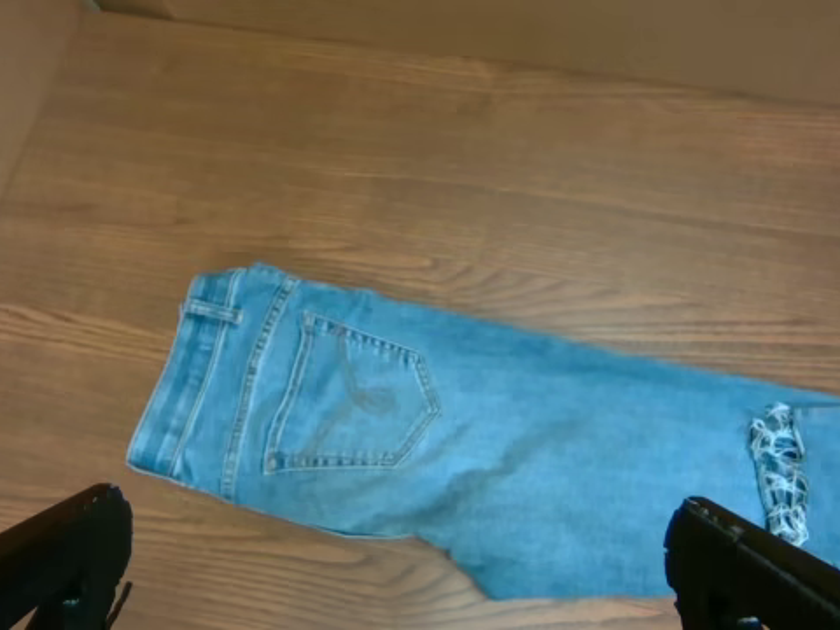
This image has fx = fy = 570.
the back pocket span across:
128 mm
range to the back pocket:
510 mm
